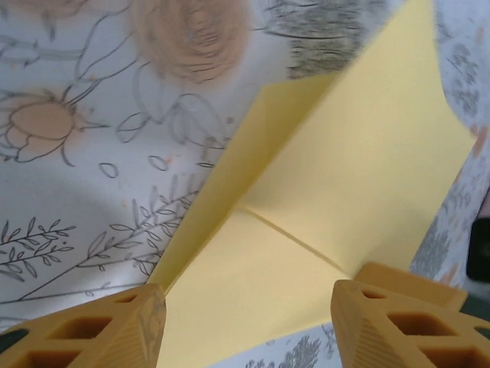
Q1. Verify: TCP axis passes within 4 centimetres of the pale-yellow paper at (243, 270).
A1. Yes.

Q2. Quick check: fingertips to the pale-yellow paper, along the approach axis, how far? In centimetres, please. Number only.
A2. 3.2

